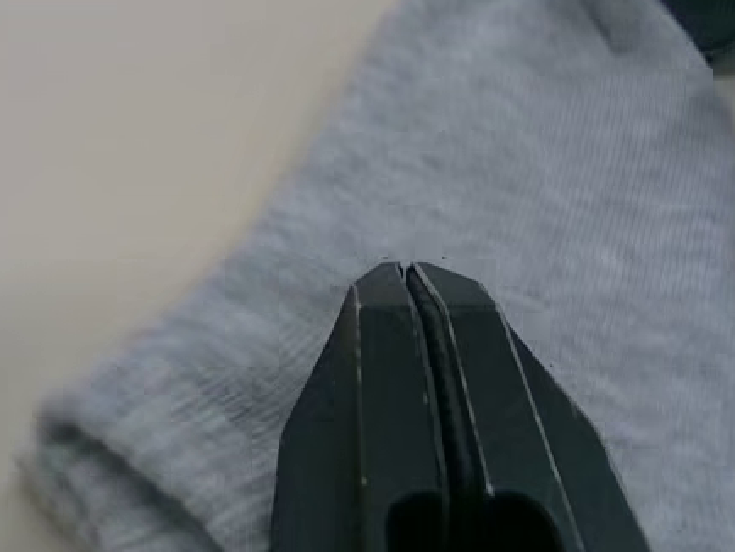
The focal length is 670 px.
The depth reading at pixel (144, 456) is 0.077 m.
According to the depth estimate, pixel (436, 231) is 0.111 m from the camera.
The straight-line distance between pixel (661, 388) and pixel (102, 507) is 0.075 m.
